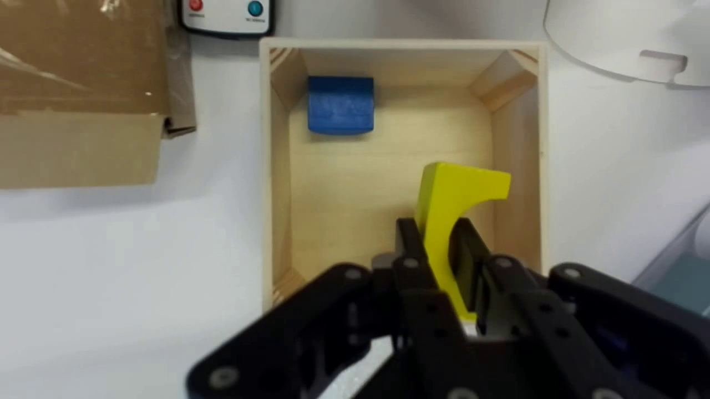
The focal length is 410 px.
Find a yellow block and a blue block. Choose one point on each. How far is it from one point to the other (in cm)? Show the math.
Yellow block: at (441, 213), depth ~ 16.0 cm
Blue block: at (341, 106), depth ~ 22.1 cm
Difference across the image ~ 7.0 cm
Depth difference = 22.1 - 16.0 = 6.1 cm
Straight-line distance = sqrt(difference across the image**2 + depth difference**2) = sqrt(7.0**2 + 6.1**2) = 9.3 cm
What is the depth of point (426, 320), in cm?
9.3
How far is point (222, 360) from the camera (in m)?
0.087
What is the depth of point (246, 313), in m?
0.265
